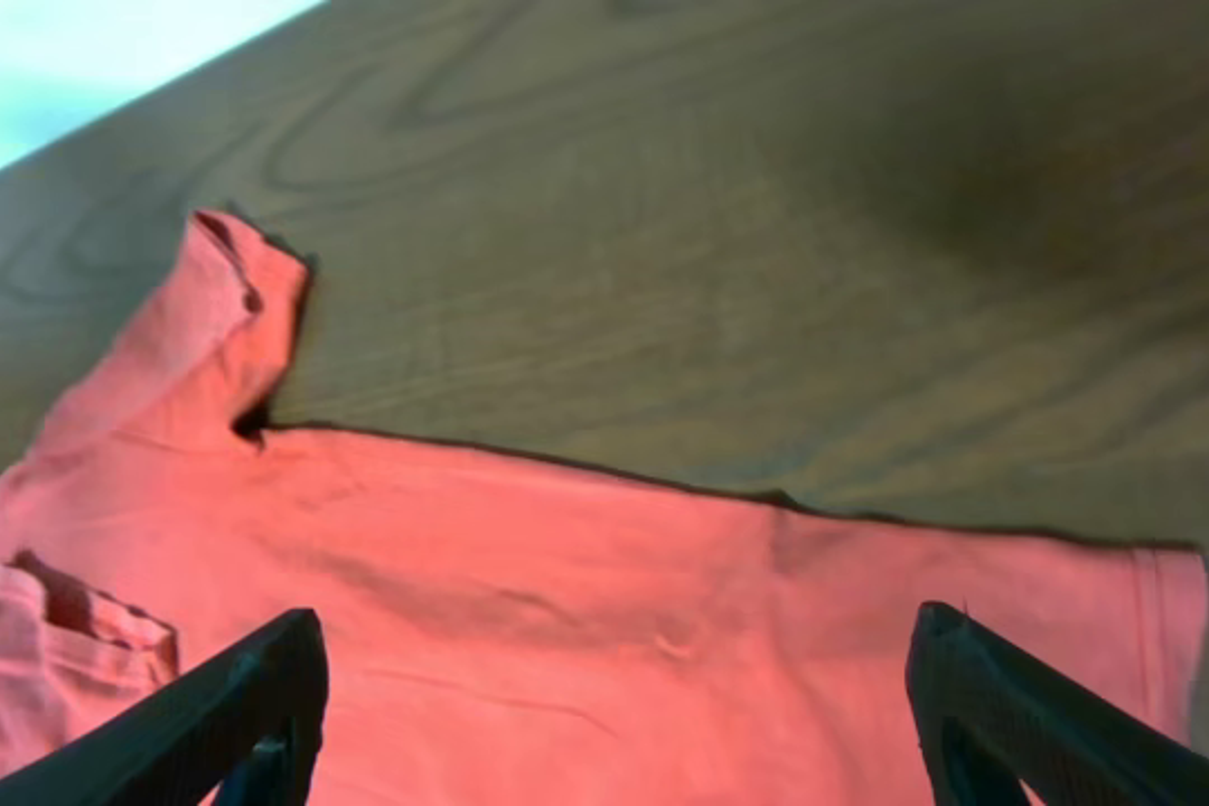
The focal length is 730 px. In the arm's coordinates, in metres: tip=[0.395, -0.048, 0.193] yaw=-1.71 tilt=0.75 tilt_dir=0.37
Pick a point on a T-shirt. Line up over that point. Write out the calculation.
T-shirt: pixel (614, 639)
Spot straight below the gripper: (831, 595)
Offset right in the picture: about -0.090 m
Offset up in the picture: about -0.021 m
Picture right, in the arm's axes = (cos(yaw), sin(yaw)) = (cos(-1.71), sin(-1.71)) = (-0.139, -0.990)
Picture up, in the arm's axes = (-sin(yaw), cos(yaw)) = (0.990, -0.139)
Move = offset right * picture right + offset up * picture up = -0.090 * (-0.139, -0.990) + (-0.021) * (0.990, -0.139) = (-0.008, 0.092) m
Goal = tip + move = (0.395, -0.048) + (-0.008, 0.092) = (0.387, 0.044) m
Distance to move = sqrt((-0.008)^2 + 0.092^2) = 0.092 m
Lined up to begin with (within 0.02 m)? 0.092 >= 0.02, so no
